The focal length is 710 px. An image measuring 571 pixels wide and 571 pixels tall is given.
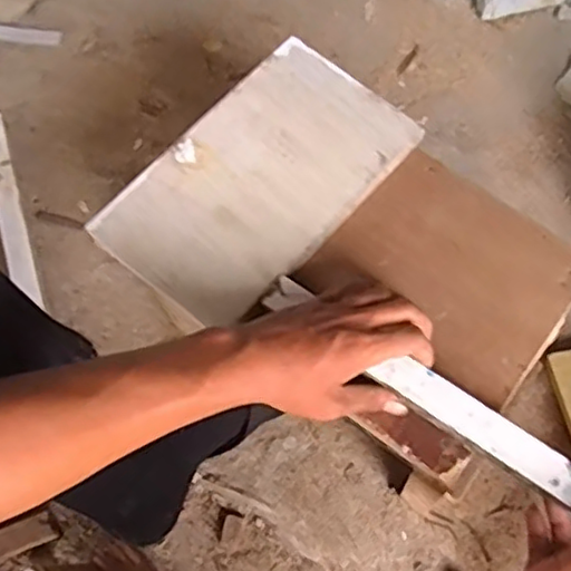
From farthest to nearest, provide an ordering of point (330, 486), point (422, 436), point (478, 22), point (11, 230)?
1. point (478, 22)
2. point (11, 230)
3. point (330, 486)
4. point (422, 436)

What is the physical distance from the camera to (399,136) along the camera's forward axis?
0.61 meters

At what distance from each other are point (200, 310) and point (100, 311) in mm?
293

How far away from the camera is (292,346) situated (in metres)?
0.48

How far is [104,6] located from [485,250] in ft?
2.14

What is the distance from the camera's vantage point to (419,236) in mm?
588

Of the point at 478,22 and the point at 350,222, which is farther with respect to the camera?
the point at 478,22

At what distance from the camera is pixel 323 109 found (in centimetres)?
62.3

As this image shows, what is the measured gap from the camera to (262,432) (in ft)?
2.46

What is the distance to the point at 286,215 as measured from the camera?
1.909 feet

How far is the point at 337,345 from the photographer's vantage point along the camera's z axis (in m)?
0.48

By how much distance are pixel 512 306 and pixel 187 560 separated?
437mm

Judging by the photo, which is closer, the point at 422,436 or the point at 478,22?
the point at 422,436

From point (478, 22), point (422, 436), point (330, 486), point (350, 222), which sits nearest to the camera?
point (422, 436)

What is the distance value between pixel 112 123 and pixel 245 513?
19.38 inches

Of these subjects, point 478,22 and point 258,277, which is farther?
point 478,22

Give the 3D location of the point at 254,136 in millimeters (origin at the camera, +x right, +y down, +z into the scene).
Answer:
(-24, -123, 613)

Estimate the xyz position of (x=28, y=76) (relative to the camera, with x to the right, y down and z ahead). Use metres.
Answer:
(-0.317, -0.257, 0.955)

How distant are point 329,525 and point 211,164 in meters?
0.38

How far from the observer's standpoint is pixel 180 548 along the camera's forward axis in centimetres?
74.7

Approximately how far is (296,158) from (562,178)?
395 millimetres

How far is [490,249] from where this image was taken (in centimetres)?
58.0

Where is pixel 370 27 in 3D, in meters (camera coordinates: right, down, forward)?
(0.111, -0.328, 0.940)
